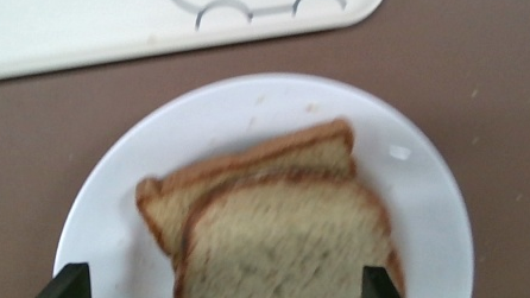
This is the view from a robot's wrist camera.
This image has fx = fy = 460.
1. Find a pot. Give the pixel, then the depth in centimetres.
I don't see a pot.
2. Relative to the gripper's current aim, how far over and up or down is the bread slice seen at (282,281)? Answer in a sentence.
For a straight-on approach to the bread slice seen at (282,281), shift the end effector 2.1cm right and 2.4cm down.
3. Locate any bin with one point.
I don't see the bin anywhere in the frame.
